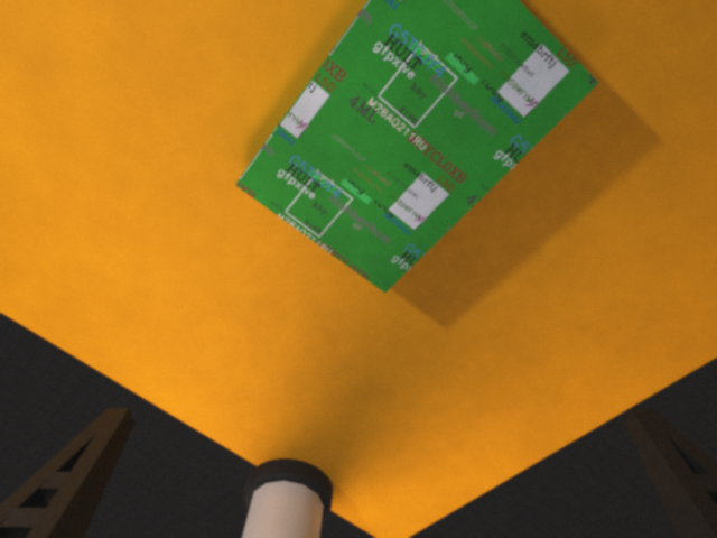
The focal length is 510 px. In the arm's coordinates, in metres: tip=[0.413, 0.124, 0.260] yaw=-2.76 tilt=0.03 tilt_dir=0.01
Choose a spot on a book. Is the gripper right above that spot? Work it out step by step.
Book: pixel (412, 127)
Spot straight below the gripper: (385, 113)
Gap right in the image ≈ 0.017 m
Gap up in the image ≈ -0.008 m
Image right, in the arm's axes = (cos(yaw), sin(yaw)) = (cos(-2.76), sin(-2.76)) = (-0.928, -0.372)
Image up, in the arm's axes = (-sin(yaw), cos(yaw)) = (0.372, -0.928)
Move = gap right × image right + gap up × image up = 0.017 × (-0.928, -0.372) + (-0.008) × (0.372, -0.928) = (-0.019, 0.001) m
New position = tip + move = (0.413, 0.124) + (-0.019, 0.001) = (0.394, 0.125) m
Length of the move = √((-0.019)² + 0.001²) = 0.019 m
Lined up (within 0.02 m)? 0.019 < 0.02, so yes
